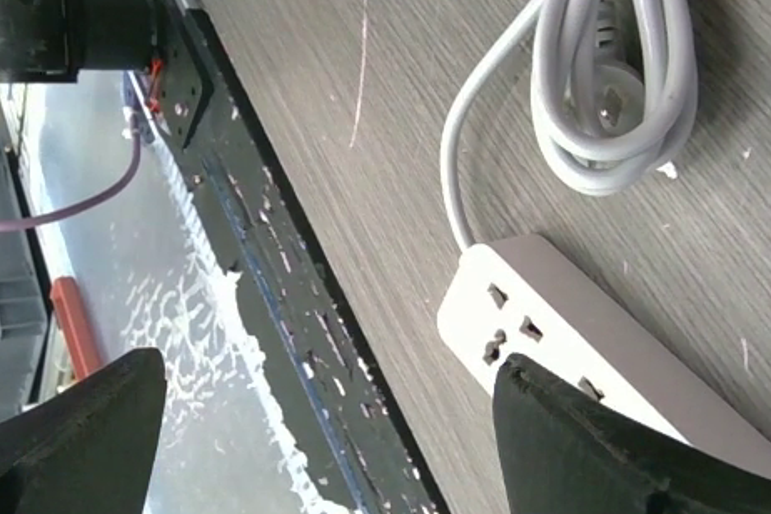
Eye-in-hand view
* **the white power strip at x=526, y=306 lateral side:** right
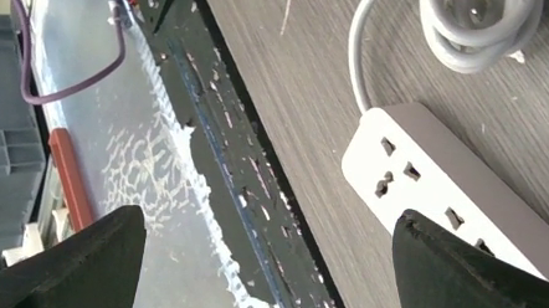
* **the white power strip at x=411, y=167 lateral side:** right
